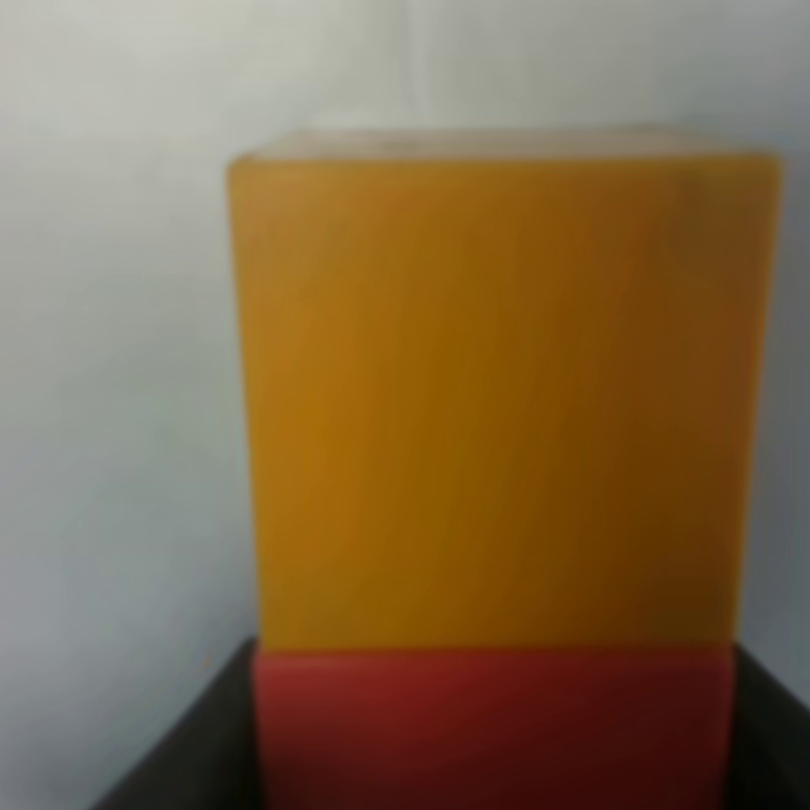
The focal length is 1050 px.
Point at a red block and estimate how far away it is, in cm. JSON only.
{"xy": [493, 738], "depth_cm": 9.9}
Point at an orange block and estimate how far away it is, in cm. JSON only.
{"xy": [502, 399], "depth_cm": 8.9}
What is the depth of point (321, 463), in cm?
9.1
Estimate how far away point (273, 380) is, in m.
0.09
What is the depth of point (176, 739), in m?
0.10
